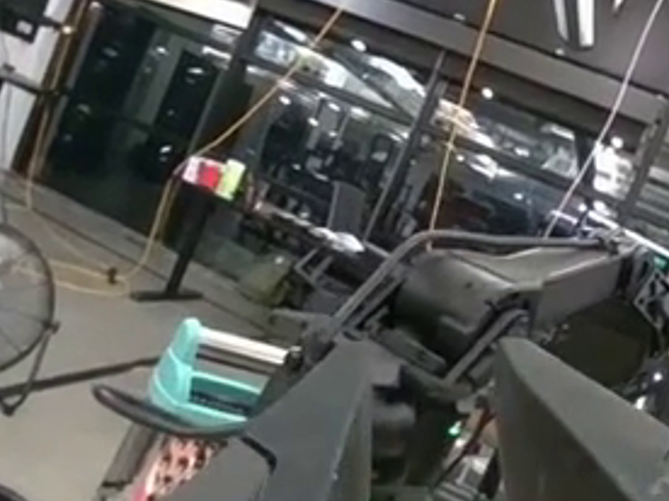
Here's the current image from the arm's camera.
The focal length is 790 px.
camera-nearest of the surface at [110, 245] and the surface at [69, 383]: The surface at [69, 383]
